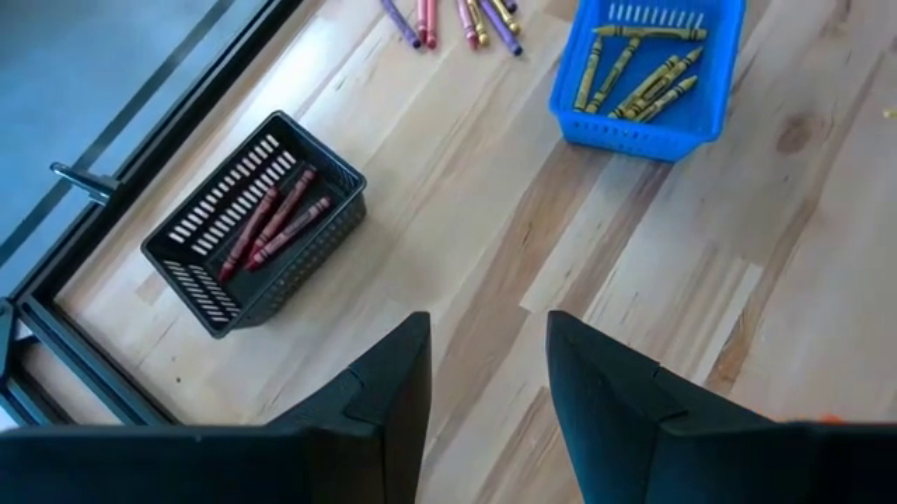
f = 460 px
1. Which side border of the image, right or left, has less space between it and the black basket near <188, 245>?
left
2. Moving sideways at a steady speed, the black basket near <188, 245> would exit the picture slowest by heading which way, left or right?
right
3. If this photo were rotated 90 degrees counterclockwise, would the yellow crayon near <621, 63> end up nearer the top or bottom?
top
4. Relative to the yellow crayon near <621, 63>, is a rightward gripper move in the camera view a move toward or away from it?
toward
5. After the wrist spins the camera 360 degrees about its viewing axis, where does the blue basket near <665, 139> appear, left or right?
right
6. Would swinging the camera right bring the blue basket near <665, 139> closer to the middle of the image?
yes
